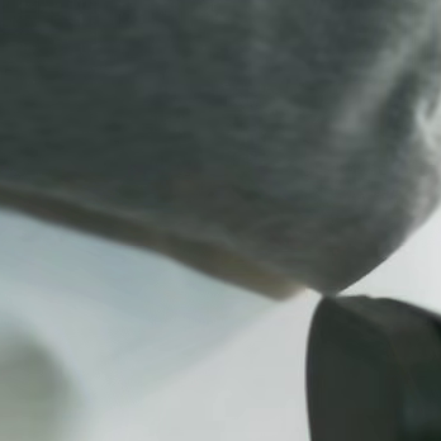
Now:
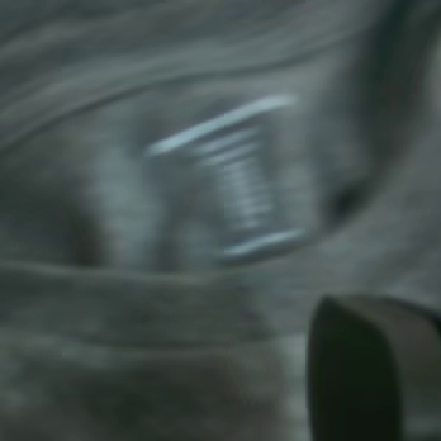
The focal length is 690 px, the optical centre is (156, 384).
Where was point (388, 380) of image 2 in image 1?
on the gripper
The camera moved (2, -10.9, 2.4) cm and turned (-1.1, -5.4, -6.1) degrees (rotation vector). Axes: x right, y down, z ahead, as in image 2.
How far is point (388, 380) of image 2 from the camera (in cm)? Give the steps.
Same point in image 1: it moves with the camera, so can't triangulate
Depth: about 7.9 cm
